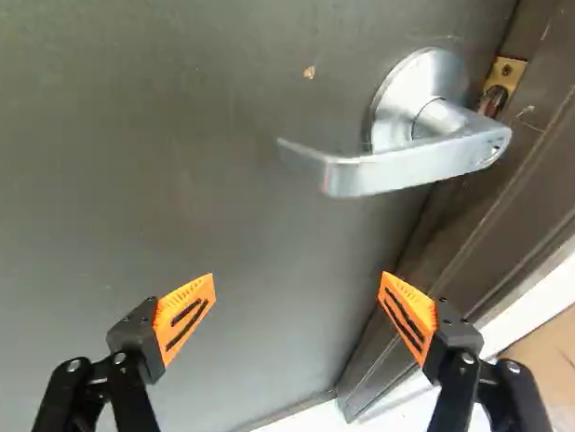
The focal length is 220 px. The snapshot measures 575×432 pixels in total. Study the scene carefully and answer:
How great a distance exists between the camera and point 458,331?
0.106 metres

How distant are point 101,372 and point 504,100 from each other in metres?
0.303

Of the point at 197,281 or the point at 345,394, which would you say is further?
the point at 345,394

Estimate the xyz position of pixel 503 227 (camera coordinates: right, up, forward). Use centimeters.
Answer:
(18.4, -1.0, 18.1)

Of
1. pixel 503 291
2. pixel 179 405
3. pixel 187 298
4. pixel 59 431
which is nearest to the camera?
pixel 59 431

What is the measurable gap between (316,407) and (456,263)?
78.0 centimetres

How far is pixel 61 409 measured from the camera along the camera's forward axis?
79 mm

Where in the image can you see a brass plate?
(503,78)

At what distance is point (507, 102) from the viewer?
0.161 meters

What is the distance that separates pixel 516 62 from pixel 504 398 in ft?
0.692

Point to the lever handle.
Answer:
(407, 162)

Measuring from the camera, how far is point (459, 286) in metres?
0.230

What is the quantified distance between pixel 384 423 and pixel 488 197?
0.876 metres

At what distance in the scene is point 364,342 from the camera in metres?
0.461

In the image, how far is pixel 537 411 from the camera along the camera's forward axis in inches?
2.86

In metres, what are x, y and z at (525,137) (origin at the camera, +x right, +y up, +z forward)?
(0.173, 0.057, 0.155)

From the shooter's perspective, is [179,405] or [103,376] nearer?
[103,376]

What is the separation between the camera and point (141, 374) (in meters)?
0.099

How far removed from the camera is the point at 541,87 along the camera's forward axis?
140mm
